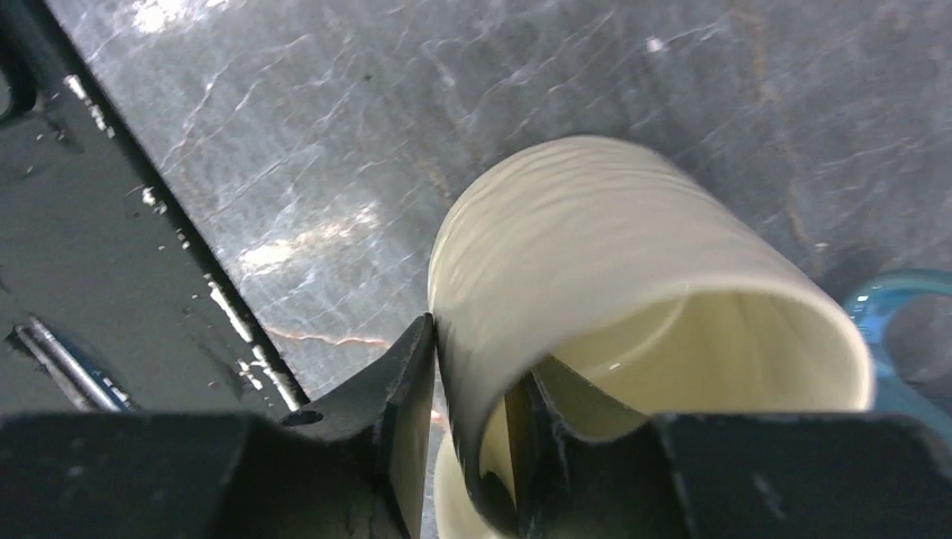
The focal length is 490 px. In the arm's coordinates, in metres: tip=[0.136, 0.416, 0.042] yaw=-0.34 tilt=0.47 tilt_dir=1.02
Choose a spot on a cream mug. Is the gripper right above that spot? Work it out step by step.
Cream mug: at (600, 270)
Where the gripper would land: (468, 325)
Error right in the image ≈ 0.023 m
Error up in the image ≈ 0.038 m
Image right, in the arm's axes = (cos(yaw), sin(yaw)) = (cos(-0.34), sin(-0.34)) = (0.943, -0.333)
Image up, in the arm's axes = (-sin(yaw), cos(yaw)) = (0.333, 0.943)
Move = error right · image right + error up · image up = 0.023 · (0.943, -0.333) + 0.038 · (0.333, 0.943) = (0.034, 0.028) m
Target = tip + move = (0.136, 0.416) + (0.034, 0.028) = (0.170, 0.444) m
Distance to move = √(0.034² + 0.028²) = 0.044 m
Lined up (within 0.02 m)? 0.044 ≥ 0.02, so no
